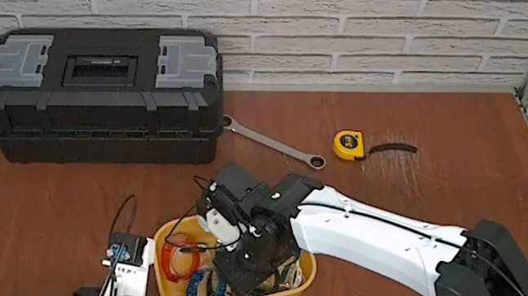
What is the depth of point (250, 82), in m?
1.270
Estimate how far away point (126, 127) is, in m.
1.008
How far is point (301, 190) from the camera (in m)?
0.671
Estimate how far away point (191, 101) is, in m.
0.980
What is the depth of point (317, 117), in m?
1.193
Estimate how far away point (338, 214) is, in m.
0.618
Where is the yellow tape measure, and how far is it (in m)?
(348, 144), 1.109 m
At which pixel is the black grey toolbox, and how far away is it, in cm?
(113, 95), 97.6 cm
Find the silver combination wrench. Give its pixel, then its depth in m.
(317, 162), 1.110 m
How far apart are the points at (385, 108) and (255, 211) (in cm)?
62.8
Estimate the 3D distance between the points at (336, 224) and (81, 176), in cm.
61.7
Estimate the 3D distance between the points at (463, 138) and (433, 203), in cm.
17.5
